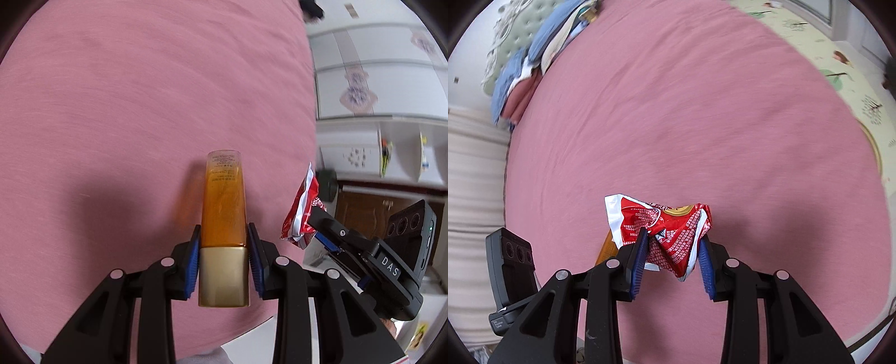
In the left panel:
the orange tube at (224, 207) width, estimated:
2.9 centimetres
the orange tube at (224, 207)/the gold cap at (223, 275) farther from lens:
The orange tube
